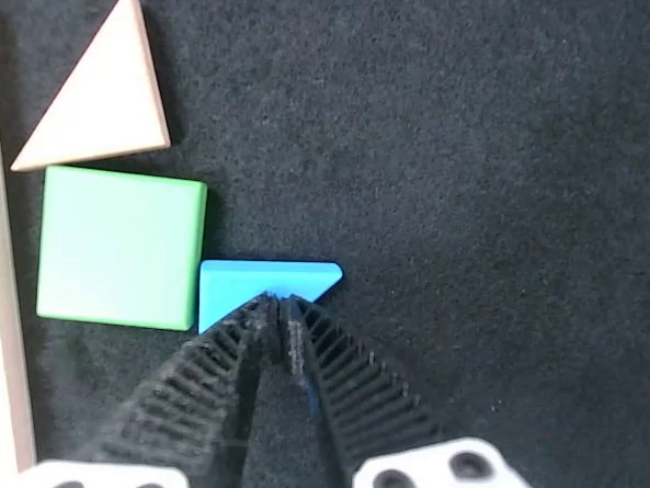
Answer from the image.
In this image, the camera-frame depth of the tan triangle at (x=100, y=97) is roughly 11.9 centimetres.
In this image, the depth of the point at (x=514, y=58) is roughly 12.8 centimetres.
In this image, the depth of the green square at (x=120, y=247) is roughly 11.9 centimetres.
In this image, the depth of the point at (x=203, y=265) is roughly 12.3 centimetres.
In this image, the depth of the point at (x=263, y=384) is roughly 13.4 centimetres.
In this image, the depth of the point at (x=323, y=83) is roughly 12.7 centimetres.
